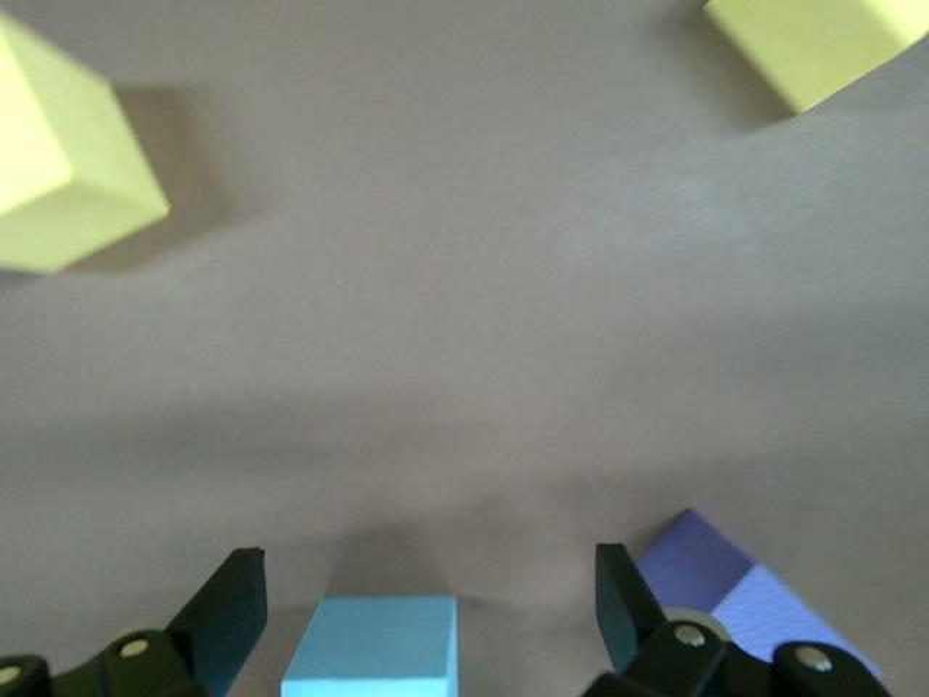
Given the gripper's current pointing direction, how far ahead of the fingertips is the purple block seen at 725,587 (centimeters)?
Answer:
3.2 cm
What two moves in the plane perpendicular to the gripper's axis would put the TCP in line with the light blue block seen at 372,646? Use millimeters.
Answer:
left 25 mm, down 59 mm
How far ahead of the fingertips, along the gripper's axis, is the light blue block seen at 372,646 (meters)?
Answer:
0.044 m
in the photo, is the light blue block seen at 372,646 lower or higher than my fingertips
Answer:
lower
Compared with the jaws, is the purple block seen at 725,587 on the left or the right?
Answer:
right
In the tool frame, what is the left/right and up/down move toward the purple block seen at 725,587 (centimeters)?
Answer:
right 10.3 cm, down 2.9 cm
